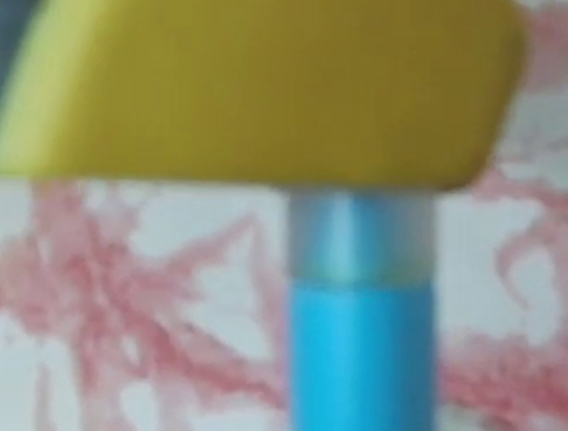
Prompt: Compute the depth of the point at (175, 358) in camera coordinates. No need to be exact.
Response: About 11 in.

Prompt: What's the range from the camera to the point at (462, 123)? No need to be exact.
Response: About 2 in.

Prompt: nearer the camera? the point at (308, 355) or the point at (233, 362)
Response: The point at (308, 355).

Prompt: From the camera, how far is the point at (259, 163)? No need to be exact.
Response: About 2 in.

